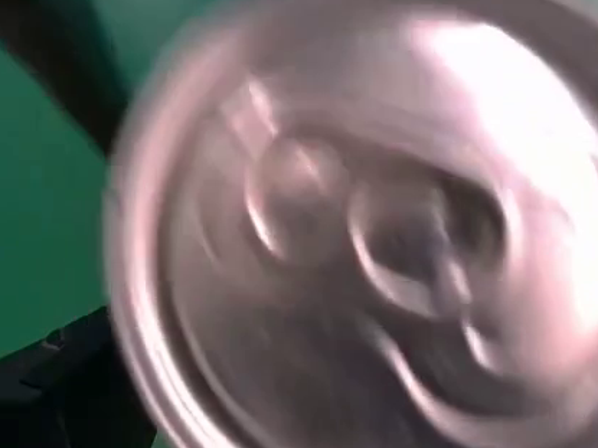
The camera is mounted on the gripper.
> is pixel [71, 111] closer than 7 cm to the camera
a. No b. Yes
a.
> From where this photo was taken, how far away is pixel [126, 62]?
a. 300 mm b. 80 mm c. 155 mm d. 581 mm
c.
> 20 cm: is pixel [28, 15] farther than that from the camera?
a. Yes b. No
b.
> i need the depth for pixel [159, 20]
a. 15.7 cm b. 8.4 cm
a.
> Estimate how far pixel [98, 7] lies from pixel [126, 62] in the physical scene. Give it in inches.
0.7 in
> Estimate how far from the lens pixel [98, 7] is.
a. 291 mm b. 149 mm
b.
